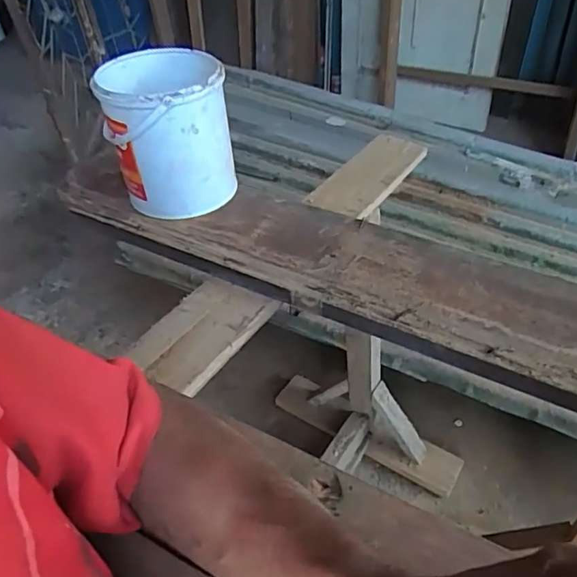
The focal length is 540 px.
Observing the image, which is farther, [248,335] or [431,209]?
[431,209]

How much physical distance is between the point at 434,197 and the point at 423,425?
2.466 feet

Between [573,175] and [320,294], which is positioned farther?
[573,175]

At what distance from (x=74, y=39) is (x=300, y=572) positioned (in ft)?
9.26

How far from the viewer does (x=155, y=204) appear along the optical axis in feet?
2.76

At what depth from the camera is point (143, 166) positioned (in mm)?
803

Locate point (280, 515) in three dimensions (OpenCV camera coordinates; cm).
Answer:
(-0.4, 11.0, 25.4)

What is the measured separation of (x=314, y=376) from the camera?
5.555 ft

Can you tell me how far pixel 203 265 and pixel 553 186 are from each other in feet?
4.69

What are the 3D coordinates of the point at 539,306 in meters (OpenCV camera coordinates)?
(0.318, 0.023, 0.664)

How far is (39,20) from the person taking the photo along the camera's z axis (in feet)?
7.68

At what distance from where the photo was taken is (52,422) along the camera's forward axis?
0.25 metres

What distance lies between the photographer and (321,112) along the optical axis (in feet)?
6.30

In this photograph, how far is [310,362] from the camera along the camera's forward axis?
1711 millimetres

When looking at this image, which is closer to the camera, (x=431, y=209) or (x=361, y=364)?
(x=361, y=364)

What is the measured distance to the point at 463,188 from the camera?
71.44 inches

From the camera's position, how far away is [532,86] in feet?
8.46

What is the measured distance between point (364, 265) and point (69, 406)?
0.52 metres

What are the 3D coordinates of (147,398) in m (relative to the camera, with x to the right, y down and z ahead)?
(-0.087, 0.069, 0.335)

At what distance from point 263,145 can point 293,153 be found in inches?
5.25

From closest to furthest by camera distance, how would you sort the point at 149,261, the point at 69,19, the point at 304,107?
the point at 149,261 → the point at 304,107 → the point at 69,19

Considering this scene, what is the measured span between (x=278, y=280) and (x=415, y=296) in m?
0.18

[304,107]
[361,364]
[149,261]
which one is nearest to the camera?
[361,364]
